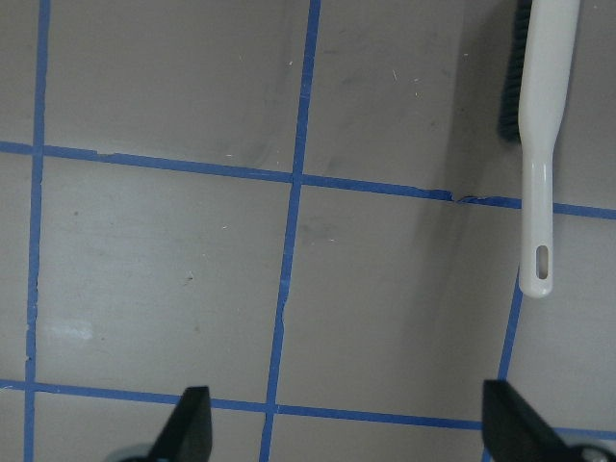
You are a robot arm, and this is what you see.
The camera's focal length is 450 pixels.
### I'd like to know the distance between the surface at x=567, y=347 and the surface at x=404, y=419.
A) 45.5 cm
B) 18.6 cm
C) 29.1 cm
B

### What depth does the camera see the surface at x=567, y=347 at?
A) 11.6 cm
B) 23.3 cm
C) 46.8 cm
C

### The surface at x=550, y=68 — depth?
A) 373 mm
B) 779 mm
A

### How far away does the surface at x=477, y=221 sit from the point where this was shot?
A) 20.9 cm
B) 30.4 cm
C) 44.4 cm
C

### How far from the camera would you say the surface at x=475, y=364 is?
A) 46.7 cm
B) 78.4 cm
A

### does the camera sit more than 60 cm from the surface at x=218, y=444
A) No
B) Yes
A

